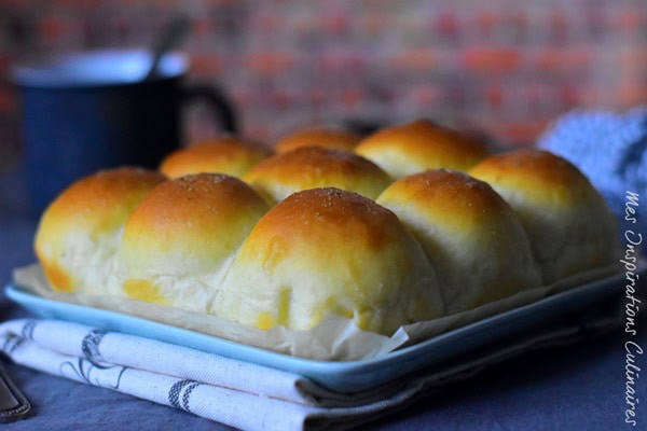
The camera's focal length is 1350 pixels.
Q1. How long is the parchment paper at <303, 342> at its longest point in cm? Roughly is fine. Digits only.
A1. 23

Q2. What's the end-to-end length of the dinner roll at <329, 267> in cm? Roughly is fine. Digits only.
A2. 8

Q3. What's the distance from my viewpoint to the dark blue mug at <102, 114> in cm? Roughly is fine. Digits only.
A3. 74

Q4. Please tell me how long the light blue baking dish at <342, 370> is. In cm, please. Roughly is fine. Digits only.
A4. 23

